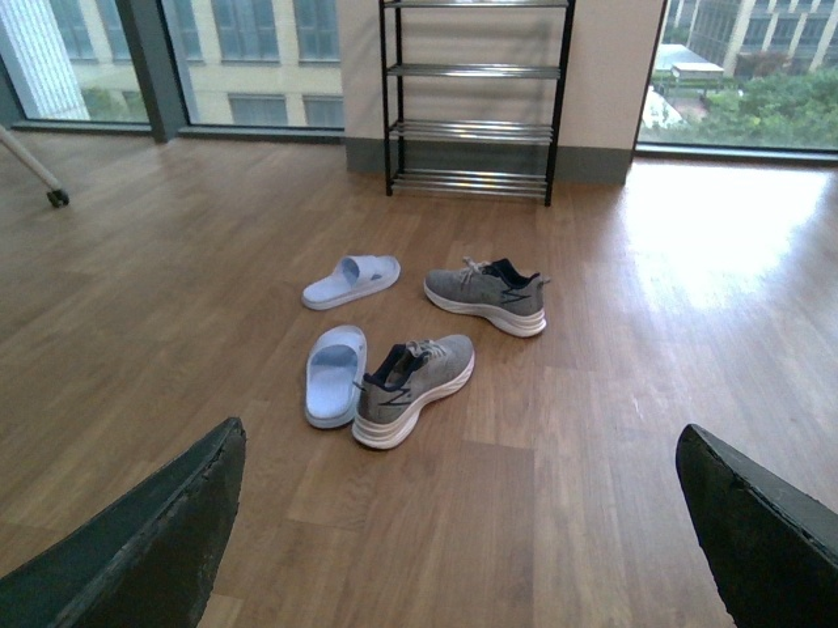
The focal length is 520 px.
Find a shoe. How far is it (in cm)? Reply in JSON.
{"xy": [423, 372], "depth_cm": 75.8}
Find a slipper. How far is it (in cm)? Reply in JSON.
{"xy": [359, 275], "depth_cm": 108.1}
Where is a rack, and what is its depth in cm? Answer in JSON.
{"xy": [502, 182], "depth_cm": 164.0}
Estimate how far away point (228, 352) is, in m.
0.941
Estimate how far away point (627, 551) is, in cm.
61.8
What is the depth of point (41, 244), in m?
1.329
